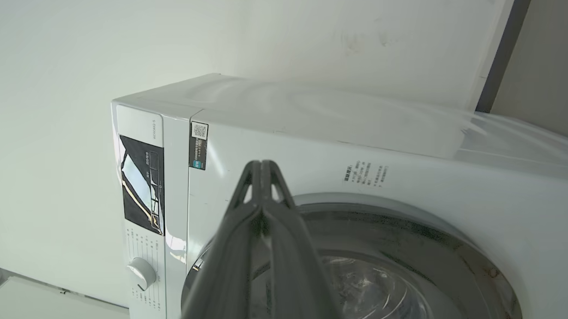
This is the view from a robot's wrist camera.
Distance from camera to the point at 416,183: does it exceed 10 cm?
Yes.
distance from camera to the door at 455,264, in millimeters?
Approximately 338 mm.
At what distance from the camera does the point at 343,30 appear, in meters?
Approximately 0.827 m.
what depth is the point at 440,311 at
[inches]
Approximately 16.3 in.
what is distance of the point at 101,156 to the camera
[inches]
Approximately 44.3 in.
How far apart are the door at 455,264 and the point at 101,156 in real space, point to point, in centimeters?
Approximately 129.6 cm.
